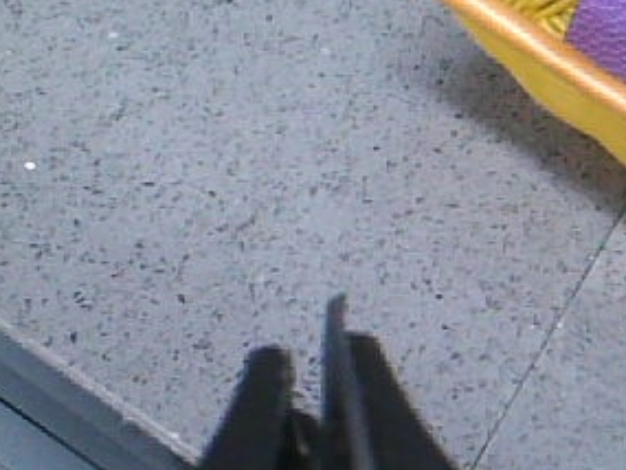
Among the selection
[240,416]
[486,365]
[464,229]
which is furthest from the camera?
[464,229]

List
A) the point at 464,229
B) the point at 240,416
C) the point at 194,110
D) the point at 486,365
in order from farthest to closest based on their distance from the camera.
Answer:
1. the point at 194,110
2. the point at 464,229
3. the point at 486,365
4. the point at 240,416

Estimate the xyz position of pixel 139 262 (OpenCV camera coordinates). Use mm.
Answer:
(-56, 9, 350)

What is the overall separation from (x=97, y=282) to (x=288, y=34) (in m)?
0.120

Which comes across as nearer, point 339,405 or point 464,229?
point 339,405

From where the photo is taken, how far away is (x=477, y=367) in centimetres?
33.1

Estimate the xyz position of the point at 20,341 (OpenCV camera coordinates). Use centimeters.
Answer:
(-9.0, 3.2, 33.7)

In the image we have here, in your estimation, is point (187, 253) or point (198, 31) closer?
point (187, 253)

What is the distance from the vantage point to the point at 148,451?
1.086 feet

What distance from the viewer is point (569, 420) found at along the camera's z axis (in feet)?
1.059

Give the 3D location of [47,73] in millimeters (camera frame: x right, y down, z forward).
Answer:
(-97, -59, 389)

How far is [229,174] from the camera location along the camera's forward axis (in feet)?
1.203

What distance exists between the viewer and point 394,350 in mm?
334

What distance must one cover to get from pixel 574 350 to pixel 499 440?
0.123 ft

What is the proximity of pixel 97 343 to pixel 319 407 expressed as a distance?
247mm

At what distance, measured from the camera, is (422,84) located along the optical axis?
386 millimetres

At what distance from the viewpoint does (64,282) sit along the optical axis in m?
0.346

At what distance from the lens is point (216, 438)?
0.094 m

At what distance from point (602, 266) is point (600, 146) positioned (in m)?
0.047

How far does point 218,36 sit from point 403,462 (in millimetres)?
325

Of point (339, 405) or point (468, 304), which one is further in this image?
point (468, 304)

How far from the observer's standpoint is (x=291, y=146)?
0.372m

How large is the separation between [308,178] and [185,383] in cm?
8.1
